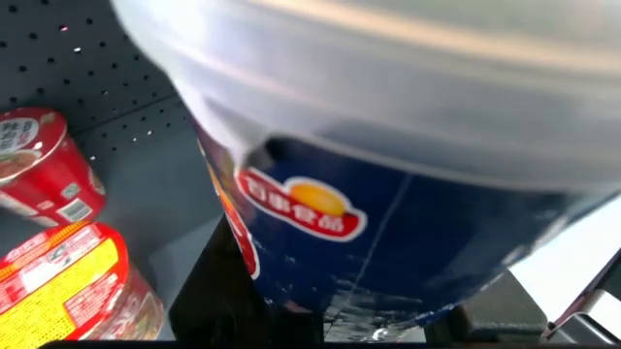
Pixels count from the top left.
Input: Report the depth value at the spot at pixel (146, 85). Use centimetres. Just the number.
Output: 38.9
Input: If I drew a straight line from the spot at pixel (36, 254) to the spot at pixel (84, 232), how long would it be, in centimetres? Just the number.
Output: 3.0
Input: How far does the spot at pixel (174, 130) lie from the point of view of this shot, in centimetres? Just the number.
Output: 44.3
